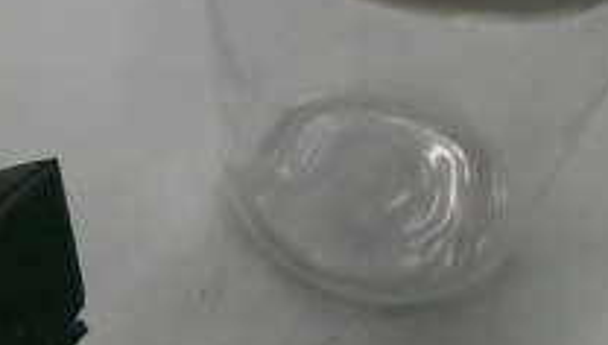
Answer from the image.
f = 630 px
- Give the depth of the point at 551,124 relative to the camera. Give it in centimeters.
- The camera is 20.2 centimeters from the point at 551,124.
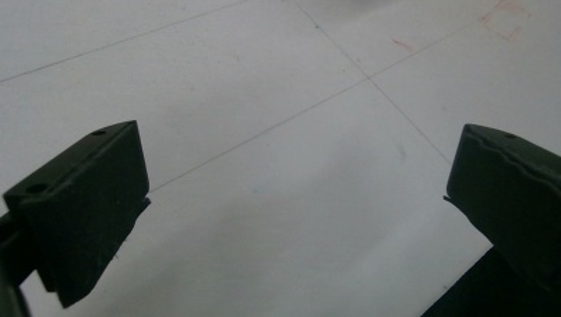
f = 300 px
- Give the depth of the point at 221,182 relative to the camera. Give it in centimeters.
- The camera is 13.4 centimeters from the point at 221,182.
